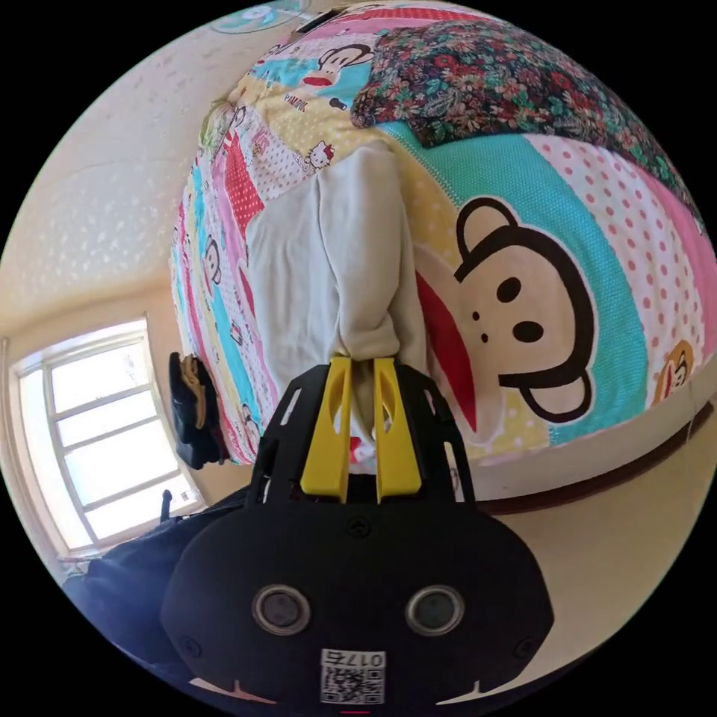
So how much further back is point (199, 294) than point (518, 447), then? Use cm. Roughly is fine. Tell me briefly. About 53cm further away.
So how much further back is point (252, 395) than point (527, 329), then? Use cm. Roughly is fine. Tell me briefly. About 38cm further away.
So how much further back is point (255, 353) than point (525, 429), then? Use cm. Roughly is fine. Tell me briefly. About 31cm further away.
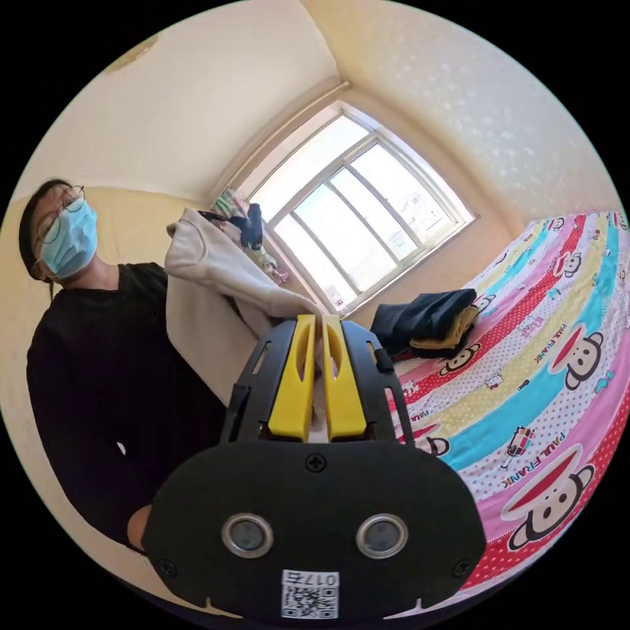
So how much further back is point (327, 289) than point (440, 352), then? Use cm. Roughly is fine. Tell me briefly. About 133cm further away.
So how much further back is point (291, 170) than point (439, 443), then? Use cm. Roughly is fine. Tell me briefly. About 150cm further away.
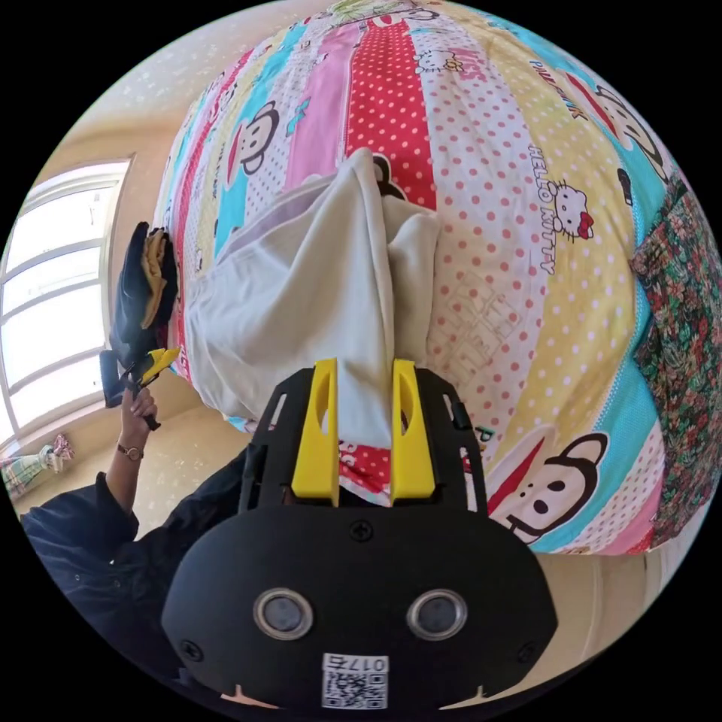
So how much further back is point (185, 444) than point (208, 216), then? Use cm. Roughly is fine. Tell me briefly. About 83cm further away.
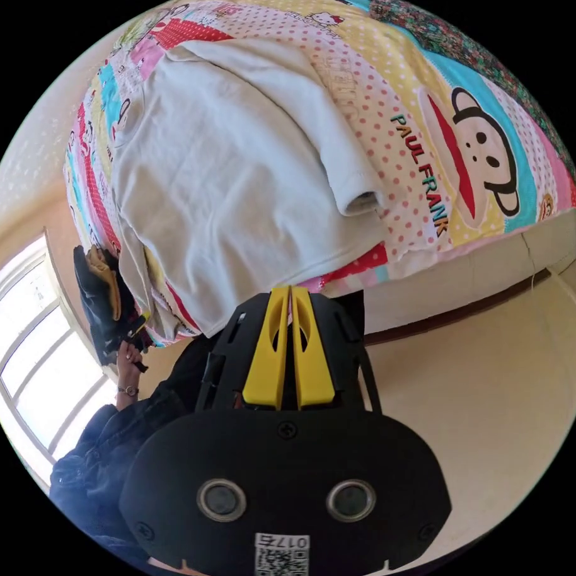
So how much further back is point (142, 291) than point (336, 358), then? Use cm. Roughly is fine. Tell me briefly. About 38cm further away.
